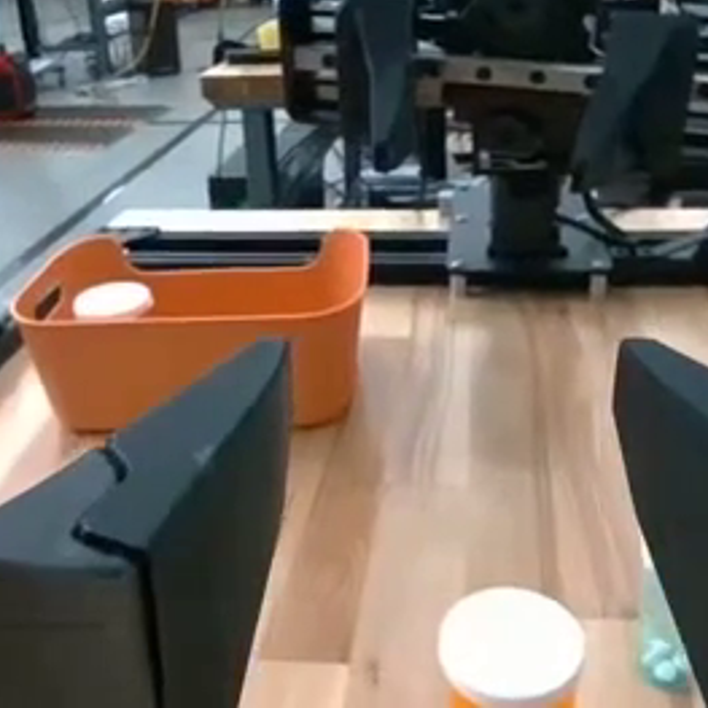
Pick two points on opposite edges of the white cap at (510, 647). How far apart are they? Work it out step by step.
Real size ≈ 4.4 cm
Edge pixels: (440, 647), (582, 647)
Size in pixels = 582 - 440 = 142 px
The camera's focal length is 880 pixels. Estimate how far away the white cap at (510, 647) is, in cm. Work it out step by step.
Distance = focal length * real size / size in pixels = 880 * 4.4 / 142 = 27.3 cm
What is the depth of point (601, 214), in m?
0.719
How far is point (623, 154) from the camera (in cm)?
31.2
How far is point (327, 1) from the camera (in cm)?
35.3
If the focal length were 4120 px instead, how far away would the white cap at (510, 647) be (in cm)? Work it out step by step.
Distance = focal length * real size / size in pixels = 4120 * 4.4 / 142 = 127.7 cm
